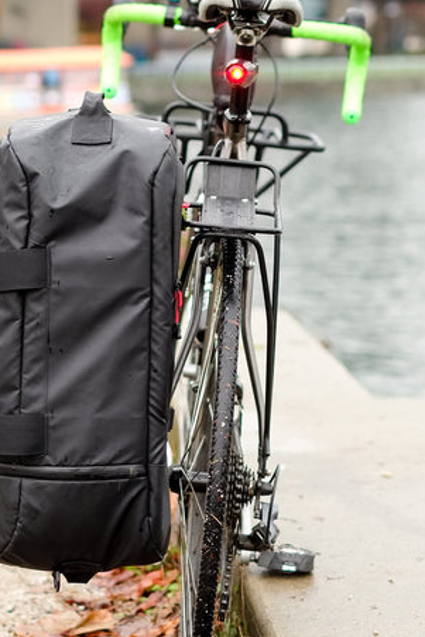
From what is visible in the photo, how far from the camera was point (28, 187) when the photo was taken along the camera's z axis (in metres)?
2.58

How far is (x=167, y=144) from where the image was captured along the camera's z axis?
2.65m

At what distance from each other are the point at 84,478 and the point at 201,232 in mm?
574

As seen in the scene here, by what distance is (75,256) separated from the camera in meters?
2.57

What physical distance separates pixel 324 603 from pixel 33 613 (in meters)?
0.99

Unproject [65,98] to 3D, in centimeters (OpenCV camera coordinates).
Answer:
(-401, -601, 4013)

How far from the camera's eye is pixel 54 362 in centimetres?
259

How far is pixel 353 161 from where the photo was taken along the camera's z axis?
87.1 feet

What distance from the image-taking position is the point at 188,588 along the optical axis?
292 centimetres

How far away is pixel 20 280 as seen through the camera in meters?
2.57

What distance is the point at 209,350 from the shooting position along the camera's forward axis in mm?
2969

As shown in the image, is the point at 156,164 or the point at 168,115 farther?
the point at 168,115

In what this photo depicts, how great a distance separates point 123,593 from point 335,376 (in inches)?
59.0

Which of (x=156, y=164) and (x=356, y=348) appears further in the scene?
(x=356, y=348)

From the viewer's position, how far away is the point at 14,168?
2577mm

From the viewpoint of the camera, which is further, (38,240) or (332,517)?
(332,517)

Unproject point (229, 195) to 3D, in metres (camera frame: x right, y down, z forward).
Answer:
(0.03, -0.24, 2.91)

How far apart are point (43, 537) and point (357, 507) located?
4.22 ft

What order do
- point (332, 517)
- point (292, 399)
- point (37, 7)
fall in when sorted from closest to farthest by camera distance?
point (332, 517)
point (292, 399)
point (37, 7)

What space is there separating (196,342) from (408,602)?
0.77 m

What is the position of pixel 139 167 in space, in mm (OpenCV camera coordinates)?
(-128, -265, 2593)

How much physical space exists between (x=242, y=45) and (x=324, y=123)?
36063 millimetres

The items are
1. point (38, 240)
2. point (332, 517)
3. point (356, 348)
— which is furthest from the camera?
point (356, 348)
